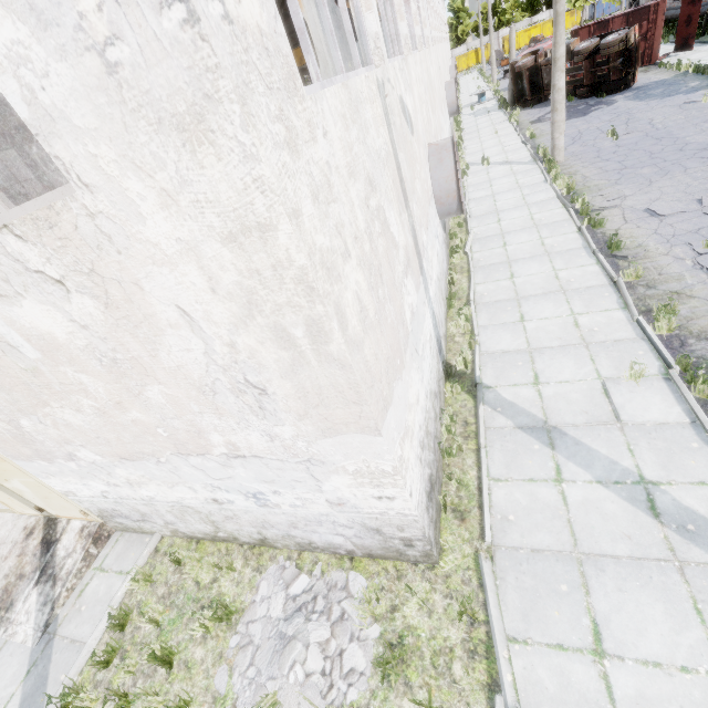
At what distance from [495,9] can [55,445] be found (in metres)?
99.1

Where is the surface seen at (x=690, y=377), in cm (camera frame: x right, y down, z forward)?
(532, 38, 559)

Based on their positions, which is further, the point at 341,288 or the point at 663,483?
the point at 663,483

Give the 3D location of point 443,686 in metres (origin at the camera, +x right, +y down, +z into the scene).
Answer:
(0.99, 3.69, 3.93)

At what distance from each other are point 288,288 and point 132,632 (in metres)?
6.48

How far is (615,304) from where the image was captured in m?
7.55

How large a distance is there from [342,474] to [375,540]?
1609 millimetres

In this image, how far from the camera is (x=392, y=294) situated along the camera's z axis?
160 inches

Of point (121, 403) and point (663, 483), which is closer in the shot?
point (121, 403)

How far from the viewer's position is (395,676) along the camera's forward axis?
4.12 m

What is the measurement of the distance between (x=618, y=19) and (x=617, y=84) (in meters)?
7.28

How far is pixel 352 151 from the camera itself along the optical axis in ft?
10.7

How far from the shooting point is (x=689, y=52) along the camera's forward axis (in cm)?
2222

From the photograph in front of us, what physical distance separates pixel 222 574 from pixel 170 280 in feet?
17.4

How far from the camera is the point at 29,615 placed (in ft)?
20.5

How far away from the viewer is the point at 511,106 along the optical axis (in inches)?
1048

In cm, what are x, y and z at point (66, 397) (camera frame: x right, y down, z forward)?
(-321, 49, 396)

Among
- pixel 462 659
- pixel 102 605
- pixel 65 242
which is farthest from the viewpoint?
pixel 102 605

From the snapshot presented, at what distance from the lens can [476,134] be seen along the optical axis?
23.9 m

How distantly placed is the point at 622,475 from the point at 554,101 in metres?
15.0

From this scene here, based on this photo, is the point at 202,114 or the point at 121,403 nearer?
the point at 202,114

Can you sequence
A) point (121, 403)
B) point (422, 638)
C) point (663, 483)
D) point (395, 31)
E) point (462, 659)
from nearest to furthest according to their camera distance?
1. point (121, 403)
2. point (462, 659)
3. point (422, 638)
4. point (663, 483)
5. point (395, 31)

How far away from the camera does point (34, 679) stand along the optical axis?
17.8 feet
